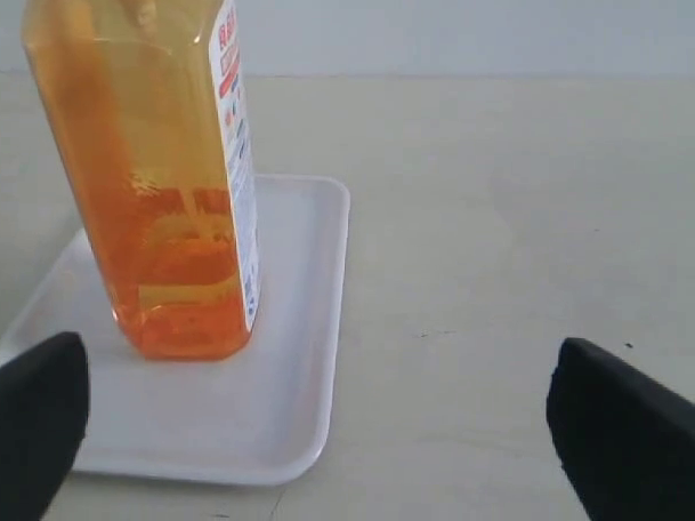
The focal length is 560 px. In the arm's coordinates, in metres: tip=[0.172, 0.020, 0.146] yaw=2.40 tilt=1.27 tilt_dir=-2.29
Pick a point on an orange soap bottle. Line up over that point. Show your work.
Orange soap bottle: at (160, 178)
Spot straight below the gripper: below the picture
Gap right in the picture ≈ -0.077 m
Gap up in the picture ≈ 0.139 m
Picture right, in the arm's axes = (cos(yaw), sin(yaw)) = (cos(2.40), sin(2.40)) = (-0.737, 0.675)
Picture up, in the arm's axes = (-sin(yaw), cos(yaw)) = (-0.675, -0.737)
Move = gap right × picture right + gap up × picture up = -0.077 × (-0.737, 0.675) + 0.139 × (-0.675, -0.737) = (-0.037, -0.154) m
Goal = tip + move = (0.172, 0.020) + (-0.037, -0.154) = (0.135, -0.134) m
Length of the move = √((-0.037)² + (-0.154)²) = 0.158 m
Lined up before moving (within 0.02 m)? 0.158 ≥ 0.02, so no
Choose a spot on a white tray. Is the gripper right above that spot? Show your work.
White tray: at (297, 317)
Spot straight below the gripper: below the picture
Gap right in the picture ≈ -0.025 m
Gap up in the picture ≈ 0.170 m
Picture right, in the arm's axes = (cos(yaw), sin(yaw)) = (cos(2.40), sin(2.40)) = (-0.737, 0.675)
Picture up, in the arm's axes = (-sin(yaw), cos(yaw)) = (-0.675, -0.737)
Move = gap right × picture right + gap up × picture up = -0.025 × (-0.737, 0.675) + 0.170 × (-0.675, -0.737) = (-0.096, -0.142) m
Goal = tip + move = (0.172, 0.020) + (-0.096, -0.142) = (0.076, -0.122) m
Length of the move = √((-0.096)² + (-0.142)²) = 0.171 m
Lined up (within 0.02 m)? 0.171 ≥ 0.02, so no
